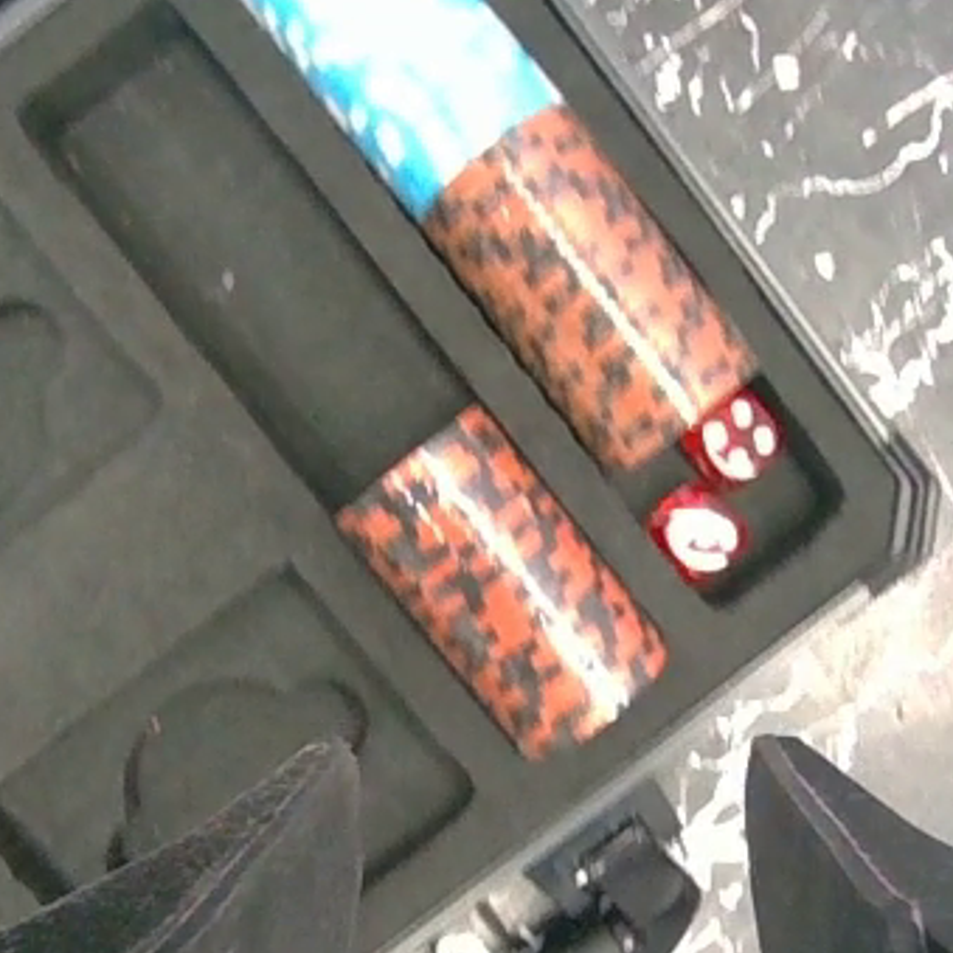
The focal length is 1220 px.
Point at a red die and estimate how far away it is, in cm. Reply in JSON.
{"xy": [737, 434], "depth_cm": 26.9}
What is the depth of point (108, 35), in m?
0.25
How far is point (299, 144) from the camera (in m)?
0.25
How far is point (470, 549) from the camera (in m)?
0.25
